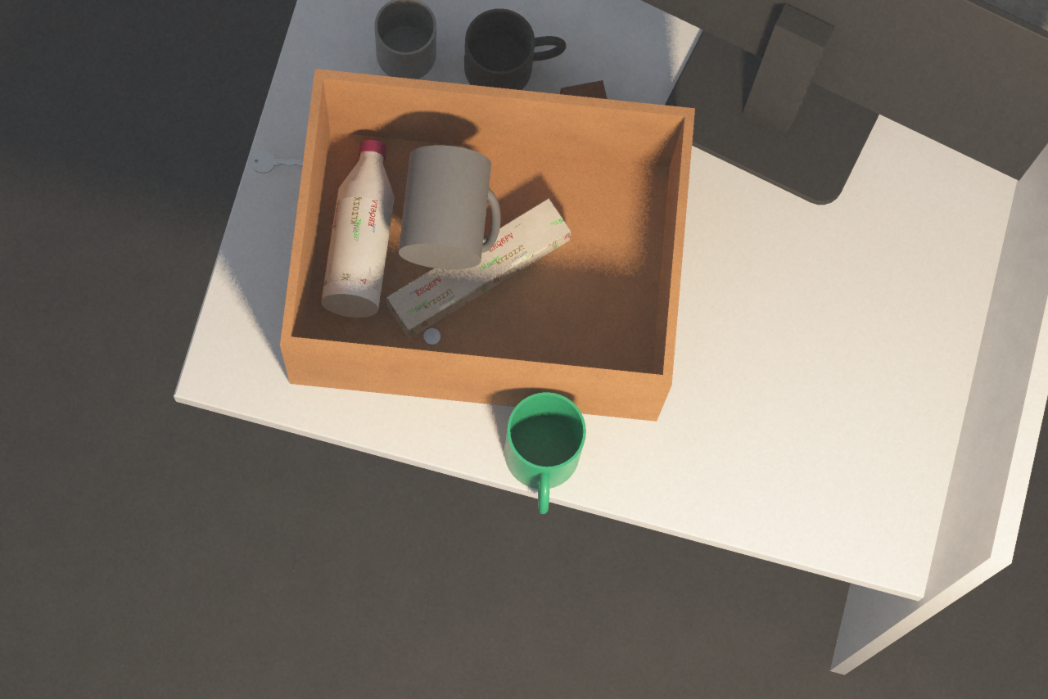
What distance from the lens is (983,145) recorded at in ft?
8.178

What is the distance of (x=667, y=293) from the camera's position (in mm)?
2470

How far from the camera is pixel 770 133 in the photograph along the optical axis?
8.709 feet

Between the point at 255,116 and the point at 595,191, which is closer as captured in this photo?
the point at 595,191

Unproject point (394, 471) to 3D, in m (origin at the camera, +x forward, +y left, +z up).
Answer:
(3.171, 0.173, -0.162)

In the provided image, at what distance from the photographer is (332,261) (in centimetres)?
254.1

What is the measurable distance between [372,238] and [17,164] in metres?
0.898

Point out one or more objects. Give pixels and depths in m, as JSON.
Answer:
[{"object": "coin", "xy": [431, 336], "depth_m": 2.588}, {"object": "monitor", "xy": [857, 77], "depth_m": 2.486}]

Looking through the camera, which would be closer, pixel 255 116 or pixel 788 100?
pixel 788 100

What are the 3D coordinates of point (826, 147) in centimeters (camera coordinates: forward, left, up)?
(265.3, -33.8, 22.5)

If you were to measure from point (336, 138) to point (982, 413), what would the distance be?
2.519 ft

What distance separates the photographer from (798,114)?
8.731 feet

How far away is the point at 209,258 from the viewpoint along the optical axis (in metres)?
3.234

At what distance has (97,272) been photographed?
3.224 m

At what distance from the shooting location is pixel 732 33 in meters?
2.536

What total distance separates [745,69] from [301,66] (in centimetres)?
49.9

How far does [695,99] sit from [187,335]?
0.885 m

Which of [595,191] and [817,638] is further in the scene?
[817,638]
